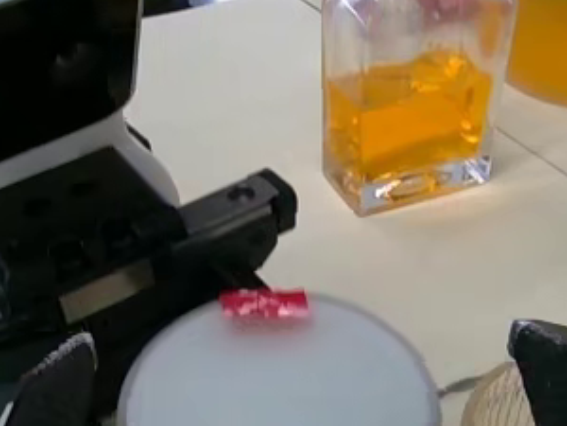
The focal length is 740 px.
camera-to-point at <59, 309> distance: 0.127 m
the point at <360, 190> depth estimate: 0.437 m
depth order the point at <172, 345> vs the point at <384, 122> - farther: the point at <384, 122>
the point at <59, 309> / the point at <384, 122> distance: 0.311 m
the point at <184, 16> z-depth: 0.680 m
